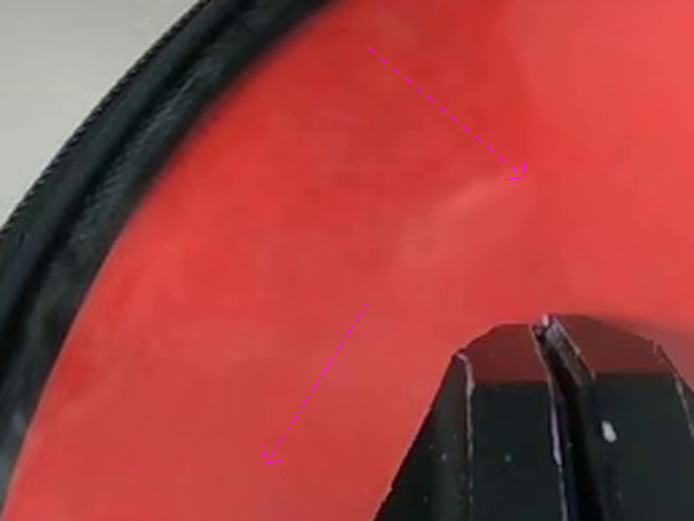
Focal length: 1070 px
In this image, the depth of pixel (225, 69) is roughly 12.0cm.
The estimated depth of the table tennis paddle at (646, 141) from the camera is 11.2cm.
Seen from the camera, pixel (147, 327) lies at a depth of 11.1cm.
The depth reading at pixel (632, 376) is 7.7cm.
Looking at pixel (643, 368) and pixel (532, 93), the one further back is pixel (532, 93).
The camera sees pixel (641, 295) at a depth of 10.5cm.
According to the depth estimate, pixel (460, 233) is 11.1cm from the camera.
